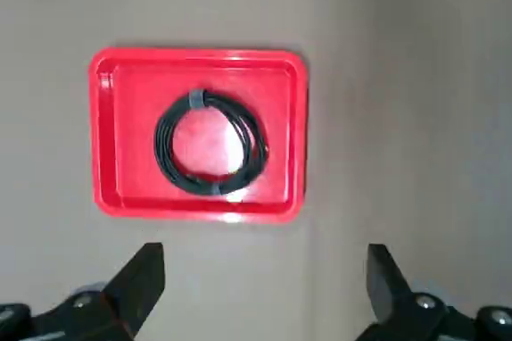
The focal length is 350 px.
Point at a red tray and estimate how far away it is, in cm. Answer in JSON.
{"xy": [136, 82], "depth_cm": 55.8}
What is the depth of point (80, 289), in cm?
59.9
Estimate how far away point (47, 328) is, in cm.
9.3
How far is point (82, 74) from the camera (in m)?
0.558
